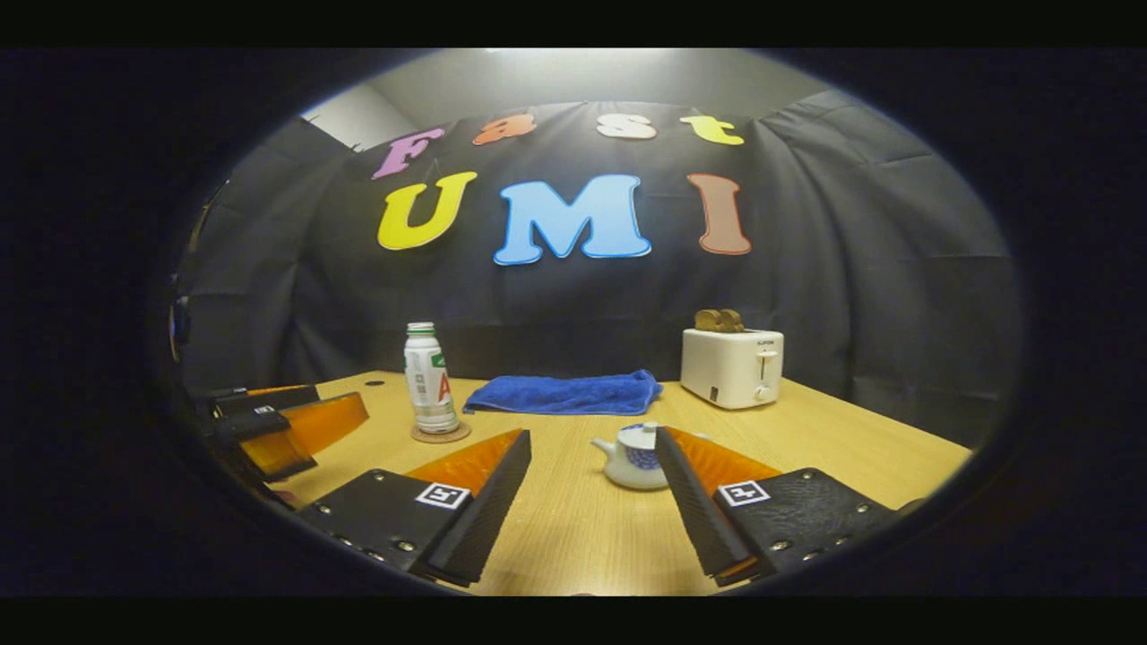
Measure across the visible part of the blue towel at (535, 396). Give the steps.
Real size ~ 34.4 cm
Endpoints: (467, 400), (661, 391)
Size in pixels = sqrt((661 - 467)**2 + (400 - 391)**2) = 194 px
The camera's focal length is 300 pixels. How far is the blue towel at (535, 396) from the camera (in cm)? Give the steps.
Depth = focal length * real size / size in pixels = 300 * 34.4 / 194 = 53.2 cm
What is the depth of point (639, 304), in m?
0.626
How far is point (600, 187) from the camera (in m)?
0.605
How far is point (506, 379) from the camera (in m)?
0.568
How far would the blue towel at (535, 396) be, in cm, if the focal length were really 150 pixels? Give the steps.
Depth = focal length * real size / size in pixels = 150 * 34.4 / 194 = 26.6 cm
